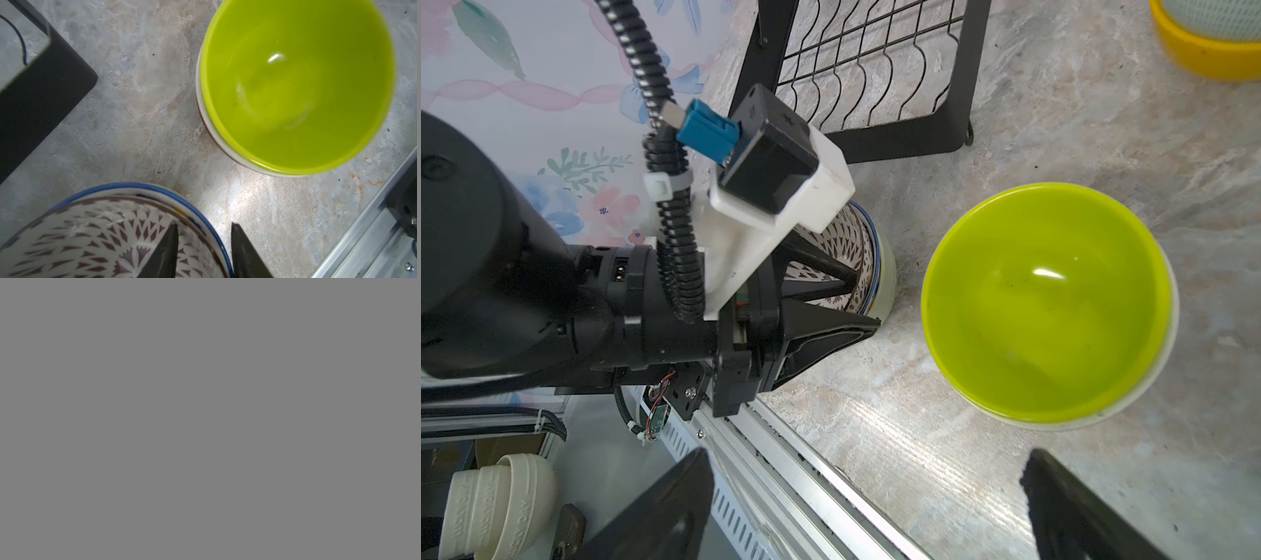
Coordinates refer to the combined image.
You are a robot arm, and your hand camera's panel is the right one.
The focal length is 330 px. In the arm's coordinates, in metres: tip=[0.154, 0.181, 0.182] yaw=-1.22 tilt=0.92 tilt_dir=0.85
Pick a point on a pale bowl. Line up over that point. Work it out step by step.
Pale bowl: pixel (1173, 311)
Spot straight below the gripper: (1004, 421)
Gap right in the image ≈ 0.089 m
Gap up in the image ≈ 0.049 m
Image right, in the arm's axes = (cos(yaw), sin(yaw)) = (cos(-1.22), sin(-1.22)) = (0.344, -0.939)
Image up, in the arm's axes = (-sin(yaw), cos(yaw)) = (0.939, 0.344)
Move = gap right * image right + gap up * image up = 0.089 * (0.344, -0.939) + 0.049 * (0.939, 0.344) = (0.077, -0.067) m
Target = tip + move = (0.154, 0.181) + (0.077, -0.067) = (0.231, 0.114) m
Length of the move = sqrt(0.077^2 + (-0.067)^2) = 0.102 m
Lined up before moving (within 0.02 m)? 0.102 >= 0.02, so no
